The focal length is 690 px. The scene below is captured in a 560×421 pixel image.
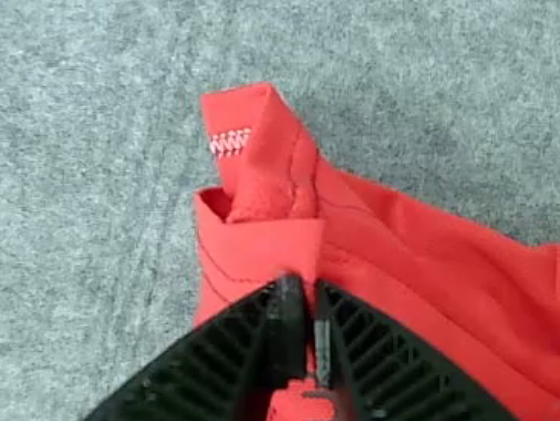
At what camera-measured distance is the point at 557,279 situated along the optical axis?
0.198 meters

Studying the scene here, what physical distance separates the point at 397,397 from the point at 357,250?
93mm

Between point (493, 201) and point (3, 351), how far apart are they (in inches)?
6.82

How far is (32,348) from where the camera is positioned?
0.244m

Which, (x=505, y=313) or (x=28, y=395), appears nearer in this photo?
(x=505, y=313)

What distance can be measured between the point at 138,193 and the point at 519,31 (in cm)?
14.4

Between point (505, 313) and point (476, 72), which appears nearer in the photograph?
point (505, 313)

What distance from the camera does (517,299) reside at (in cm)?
20.0

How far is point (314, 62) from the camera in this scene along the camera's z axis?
0.241 m

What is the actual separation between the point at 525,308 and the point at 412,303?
36mm

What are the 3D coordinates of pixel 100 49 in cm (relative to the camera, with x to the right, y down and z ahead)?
(-6.2, -5.6, 24.6)

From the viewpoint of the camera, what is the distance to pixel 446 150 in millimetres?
237

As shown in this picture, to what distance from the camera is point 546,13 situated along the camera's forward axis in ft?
0.775

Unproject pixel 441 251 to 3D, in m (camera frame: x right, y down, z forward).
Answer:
(0.047, 0.012, 0.200)

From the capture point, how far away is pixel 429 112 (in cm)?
23.8

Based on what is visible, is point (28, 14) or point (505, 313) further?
point (28, 14)

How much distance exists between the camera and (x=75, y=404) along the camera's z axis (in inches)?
9.52

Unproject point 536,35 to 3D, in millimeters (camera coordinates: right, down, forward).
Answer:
(90, -61, 236)

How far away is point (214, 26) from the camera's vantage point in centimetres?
24.4

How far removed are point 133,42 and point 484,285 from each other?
0.144 m
